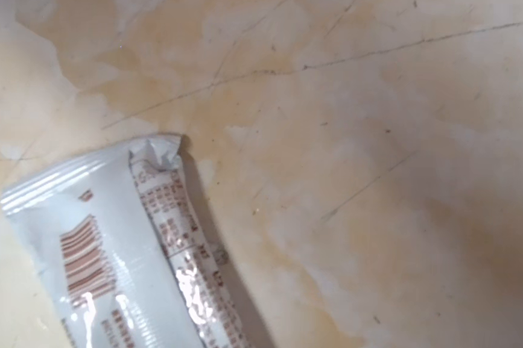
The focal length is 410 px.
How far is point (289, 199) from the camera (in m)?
0.12
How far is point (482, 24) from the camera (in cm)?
11.6
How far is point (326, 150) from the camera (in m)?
0.12
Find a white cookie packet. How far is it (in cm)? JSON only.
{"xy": [104, 221], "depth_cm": 10.5}
